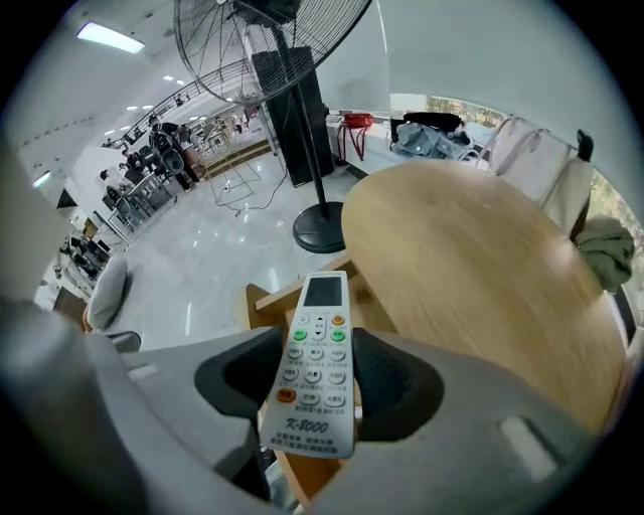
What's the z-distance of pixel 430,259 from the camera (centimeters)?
around 15.5 cm

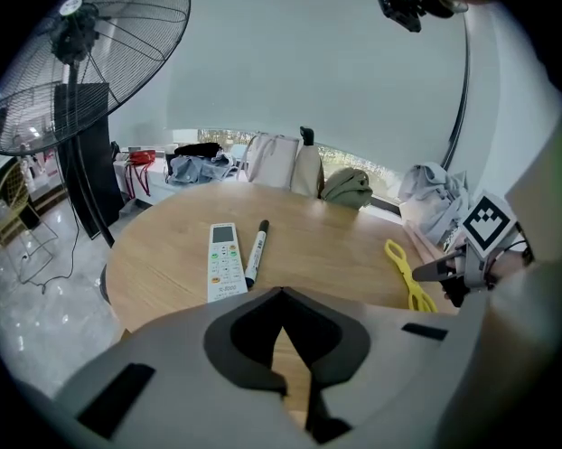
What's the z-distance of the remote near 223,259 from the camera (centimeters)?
around 17.2 cm

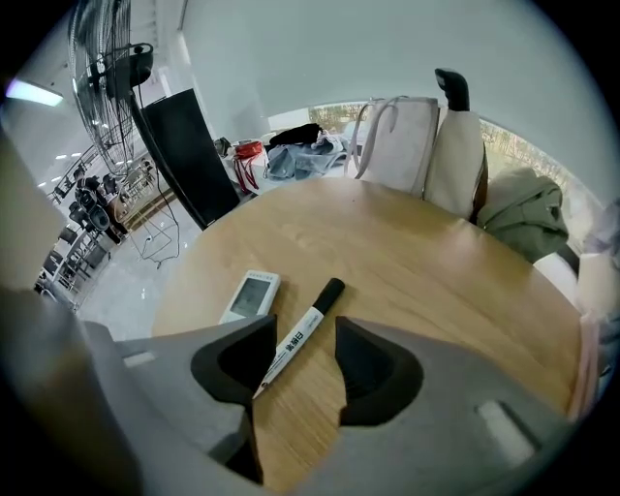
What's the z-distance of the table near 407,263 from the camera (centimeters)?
around 15.6 cm

